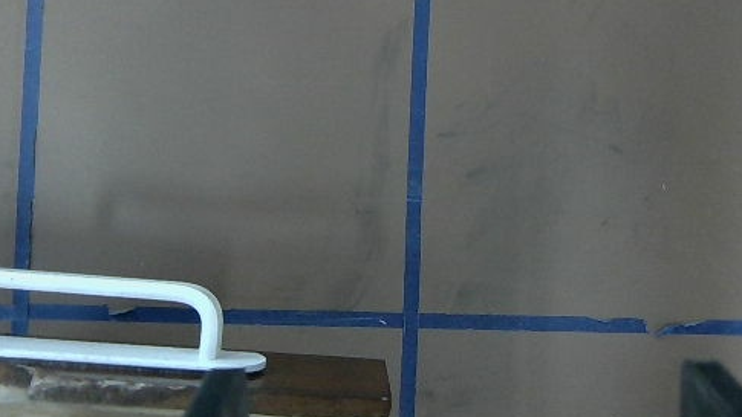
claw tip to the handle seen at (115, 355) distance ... 7.9 in
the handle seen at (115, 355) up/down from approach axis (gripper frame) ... 2.1 in down
